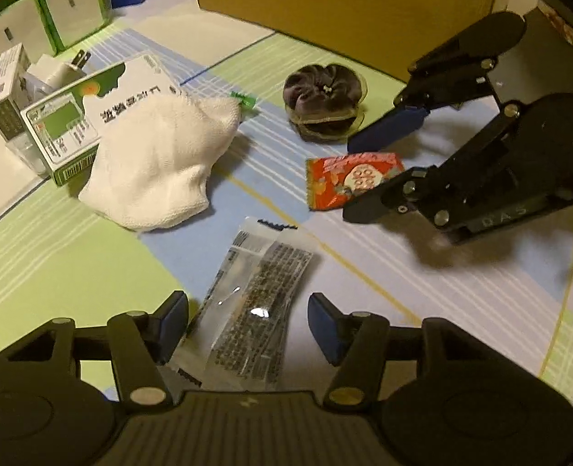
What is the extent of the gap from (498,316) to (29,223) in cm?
31.9

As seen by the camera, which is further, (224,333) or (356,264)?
(356,264)

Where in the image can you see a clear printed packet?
(257,292)

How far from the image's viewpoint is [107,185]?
18.5cm

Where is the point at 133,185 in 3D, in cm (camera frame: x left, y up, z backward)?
(8.9, 2.8, -18.3)

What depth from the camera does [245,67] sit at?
28.8 cm

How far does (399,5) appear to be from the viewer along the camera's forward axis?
0.717 ft

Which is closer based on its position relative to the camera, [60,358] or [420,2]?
[60,358]

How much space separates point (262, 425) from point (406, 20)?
286 millimetres

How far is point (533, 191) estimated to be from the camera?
0.335 ft

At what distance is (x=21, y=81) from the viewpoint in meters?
0.199

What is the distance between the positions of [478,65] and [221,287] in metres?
0.177

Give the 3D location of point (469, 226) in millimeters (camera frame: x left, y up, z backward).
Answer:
(-78, 2, -129)

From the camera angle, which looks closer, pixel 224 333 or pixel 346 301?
pixel 224 333

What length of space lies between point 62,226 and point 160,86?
0.124 metres

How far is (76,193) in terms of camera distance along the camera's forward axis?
0.211 metres

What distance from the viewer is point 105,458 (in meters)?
0.040

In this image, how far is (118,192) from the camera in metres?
0.184
